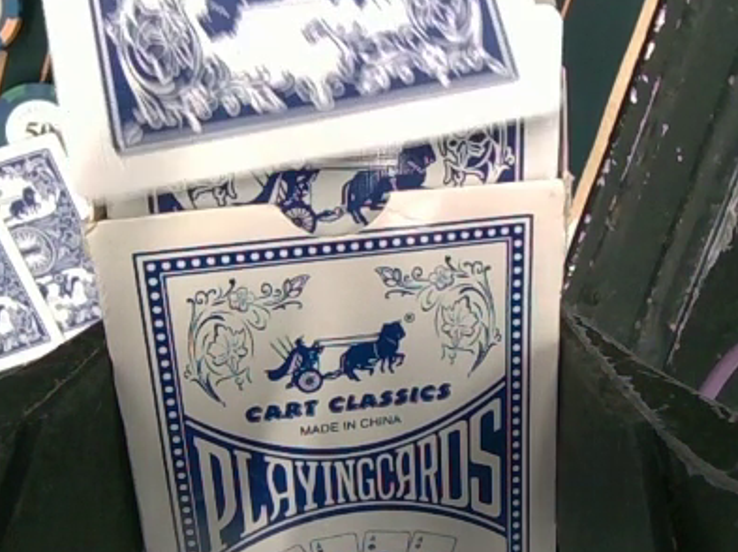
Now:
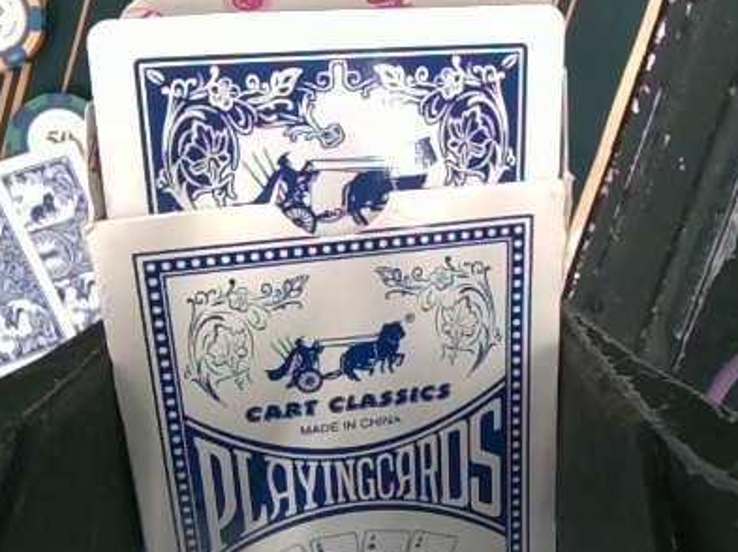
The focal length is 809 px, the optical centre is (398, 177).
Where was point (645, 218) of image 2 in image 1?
[641, 210]
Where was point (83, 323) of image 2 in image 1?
[71, 321]
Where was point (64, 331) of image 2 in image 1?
[48, 328]
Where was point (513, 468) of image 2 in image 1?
moved
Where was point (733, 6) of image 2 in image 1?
out of view
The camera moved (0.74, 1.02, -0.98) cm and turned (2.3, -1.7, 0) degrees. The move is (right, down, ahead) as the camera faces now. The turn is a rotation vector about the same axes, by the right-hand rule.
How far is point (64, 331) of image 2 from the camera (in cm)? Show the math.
Match in image 1: (48, 328)
Lens distortion: small
Corrected for the turn = (48, 328) rotated by (-2.3, 1.7, 0) degrees = (73, 360)
Parallax in y = 360 - 331 = 29 px
Pixels from centre = 360 - 177 = 183 px
Depth = (focal length * move down - pixels from centre * move ahead) / parallax = (809 * 1.02 - 183 * (-0.98)) / 29 = (825.18 - (-179.34)) / 29 = 1004.52 / 29 = 34.6 cm
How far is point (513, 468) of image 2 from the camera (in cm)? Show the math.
Match in image 1: it moved, so can't triangulate
Depth by eye ≈ 12.2 cm
